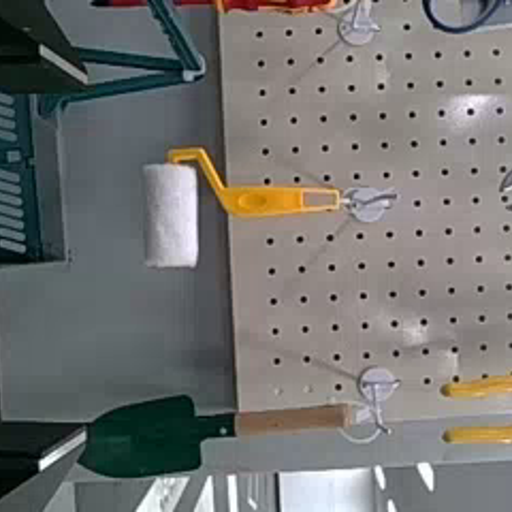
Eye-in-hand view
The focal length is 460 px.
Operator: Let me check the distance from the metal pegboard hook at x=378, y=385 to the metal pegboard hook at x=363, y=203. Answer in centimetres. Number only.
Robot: 17.6
